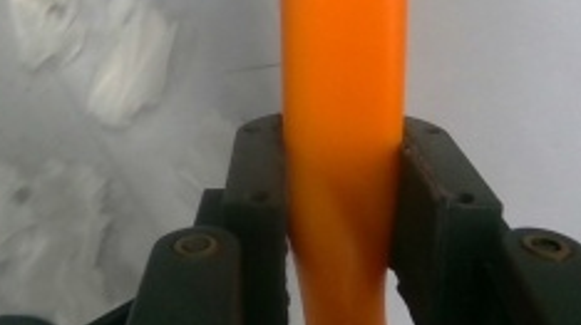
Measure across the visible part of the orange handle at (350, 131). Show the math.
Physical span ≈ 2.0 cm
Edge pixels: (286, 131), (400, 131)
Apparent span = 400 − 286 = 114 px
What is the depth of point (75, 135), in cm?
18.7
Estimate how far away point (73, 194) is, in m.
0.183
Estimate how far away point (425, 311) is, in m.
0.080
